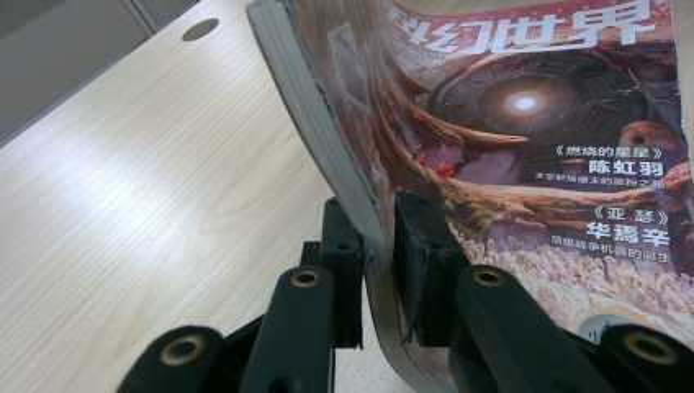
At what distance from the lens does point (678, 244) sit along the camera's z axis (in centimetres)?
11.6

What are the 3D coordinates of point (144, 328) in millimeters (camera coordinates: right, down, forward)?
(-106, 69, 185)

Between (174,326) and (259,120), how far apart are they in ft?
0.509

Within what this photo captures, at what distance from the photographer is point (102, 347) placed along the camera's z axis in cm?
18.5

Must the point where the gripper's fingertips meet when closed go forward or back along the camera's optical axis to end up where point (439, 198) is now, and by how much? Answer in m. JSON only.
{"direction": "forward", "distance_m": 0.056}

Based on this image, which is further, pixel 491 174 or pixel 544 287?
pixel 491 174

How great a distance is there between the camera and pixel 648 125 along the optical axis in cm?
16.3

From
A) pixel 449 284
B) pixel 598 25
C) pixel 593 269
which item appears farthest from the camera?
pixel 598 25

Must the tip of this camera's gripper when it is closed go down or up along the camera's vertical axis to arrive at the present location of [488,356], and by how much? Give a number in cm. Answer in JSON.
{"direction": "down", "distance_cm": 1.7}

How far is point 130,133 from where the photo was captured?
0.318 m

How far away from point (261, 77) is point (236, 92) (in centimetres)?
2.5

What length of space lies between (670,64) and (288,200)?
0.699 ft

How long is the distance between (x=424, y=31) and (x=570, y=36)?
94 mm

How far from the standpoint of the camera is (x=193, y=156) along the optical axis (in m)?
0.267

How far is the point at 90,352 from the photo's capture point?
0.608 feet

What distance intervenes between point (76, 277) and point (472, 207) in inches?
9.52

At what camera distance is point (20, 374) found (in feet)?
0.625

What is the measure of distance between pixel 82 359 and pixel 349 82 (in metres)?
0.201

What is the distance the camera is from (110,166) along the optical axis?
0.961ft

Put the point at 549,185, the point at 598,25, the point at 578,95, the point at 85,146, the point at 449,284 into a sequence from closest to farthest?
1. the point at 449,284
2. the point at 549,185
3. the point at 578,95
4. the point at 598,25
5. the point at 85,146

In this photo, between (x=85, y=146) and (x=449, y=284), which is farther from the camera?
(x=85, y=146)

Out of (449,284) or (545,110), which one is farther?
(545,110)

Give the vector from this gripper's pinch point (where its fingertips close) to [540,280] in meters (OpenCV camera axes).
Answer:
(0.059, 0.022, 0.012)

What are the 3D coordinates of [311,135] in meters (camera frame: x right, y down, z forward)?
(-0.007, -0.013, 0.075)

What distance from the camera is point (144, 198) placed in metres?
0.253

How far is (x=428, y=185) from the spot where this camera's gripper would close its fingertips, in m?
0.070

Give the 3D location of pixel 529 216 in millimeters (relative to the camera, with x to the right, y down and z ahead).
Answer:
(77, 8, 150)
